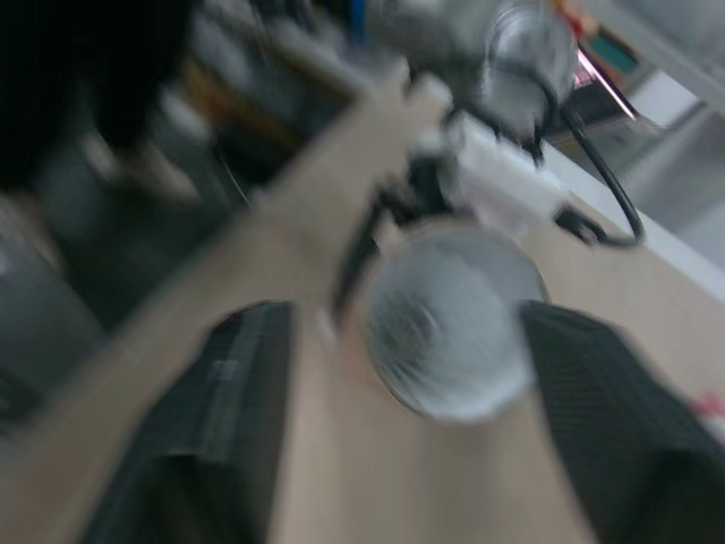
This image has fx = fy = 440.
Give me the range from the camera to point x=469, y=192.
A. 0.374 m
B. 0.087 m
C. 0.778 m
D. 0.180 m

D. 0.180 m

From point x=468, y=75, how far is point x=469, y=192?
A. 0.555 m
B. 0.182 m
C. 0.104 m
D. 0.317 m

C. 0.104 m

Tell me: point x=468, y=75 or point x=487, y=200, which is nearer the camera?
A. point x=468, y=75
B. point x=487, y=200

B. point x=487, y=200

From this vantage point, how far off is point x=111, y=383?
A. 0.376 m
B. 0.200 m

B. 0.200 m

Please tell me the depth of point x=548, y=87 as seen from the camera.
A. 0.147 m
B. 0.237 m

B. 0.237 m

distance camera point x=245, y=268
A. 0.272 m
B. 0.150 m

A. 0.272 m

